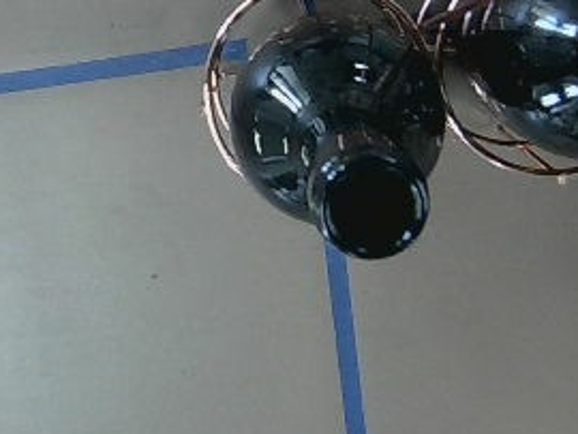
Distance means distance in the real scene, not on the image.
The distance of pixel column 41, row 274 from pixel column 189, row 343 is about 0.084 meters.
The distance from the camera to pixel column 189, row 343 is 0.520 meters.
The camera depth at pixel column 465, row 375 is 0.527 meters.
In the comparison between pixel column 527, row 422 and pixel column 555, row 3, the closer to the camera is pixel column 555, row 3.
The distance of pixel column 555, row 3 from pixel column 90, row 18 is about 0.239 meters.
Pixel column 315, row 48 sits 0.326 meters from the camera.
